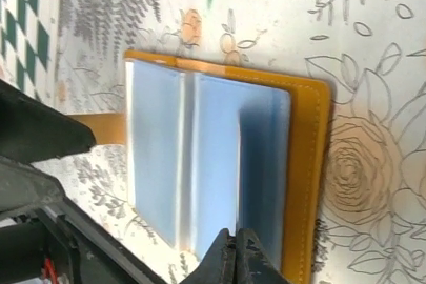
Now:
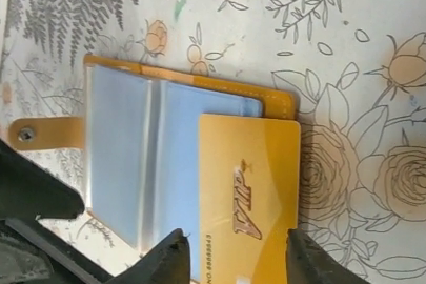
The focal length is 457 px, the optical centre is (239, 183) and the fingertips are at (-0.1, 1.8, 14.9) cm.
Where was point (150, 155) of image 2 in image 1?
[186, 151]
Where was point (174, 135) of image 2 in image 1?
[207, 130]
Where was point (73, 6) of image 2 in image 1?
[114, 1]
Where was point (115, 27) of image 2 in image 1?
[152, 20]
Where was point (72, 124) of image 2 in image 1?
[115, 120]
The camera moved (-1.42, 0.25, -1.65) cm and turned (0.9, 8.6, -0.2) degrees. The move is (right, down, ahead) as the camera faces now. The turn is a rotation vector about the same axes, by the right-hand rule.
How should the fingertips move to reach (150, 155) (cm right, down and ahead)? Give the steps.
In image 1: (186, 151)
Lens distortion: small
With the camera's turn undone = (186, 151) rotated by (-0.9, -8.6, 0.2) degrees = (115, 157)
Parallax in x = 115 - 150 = -35 px
Pixels from centre = 115 - 239 = -124 px
Depth = (focal length * move right - pixels from centre * move ahead) / parallax = (457 * (-1.42) - (-124) * (-1.65)) / (-35) = (-648.94 - 204.6) / (-35) = -853.54 / (-35) = 24.4 cm
Right of the camera = (x - centre x) * depth / focal length = (150 - 239) * 24.4 / 457 = -4.8 cm
Down from the camera = (y - centre y) * depth / focal length = (155 - 183) * 24.4 / 457 = -1.5 cm
Offset = (right, down, depth) - fingertips = (-4.8, -1.5, 24.4) - (-0.1, 1.8, 14.9) = (-4.7, -3.3, 9.5) cm
Is that point where the fingertips would close? no
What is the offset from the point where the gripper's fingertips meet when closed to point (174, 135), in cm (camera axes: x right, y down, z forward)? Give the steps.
In image 1: (207, 130)
Lens distortion: small
With the camera's turn undone = (207, 130) rotated by (-0.9, -8.6, 0.2) degrees = (137, 136)
Parallax in x = 137 - 174 = -37 px
Pixels from centre = 137 - 239 = -102 px
Depth = (focal length * move right - pixels from centre * move ahead) / parallax = (457 * (-1.42) - (-102) * (-1.65)) / (-37) = (-648.94 - 168.3) / (-37) = -817.24 / (-37) = 22.1 cm
Right of the camera = (x - centre x) * depth / focal length = (174 - 239) * 22.1 / 457 = -3.1 cm
Down from the camera = (y - centre y) * depth / focal length = (135 - 183) * 22.1 / 457 = -2.3 cm
Offset = (right, down, depth) - fingertips = (-3.1, -2.3, 22.1) - (-0.1, 1.8, 14.9) = (-3.0, -4.1, 7.2) cm
Is that point where the fingertips would close? no
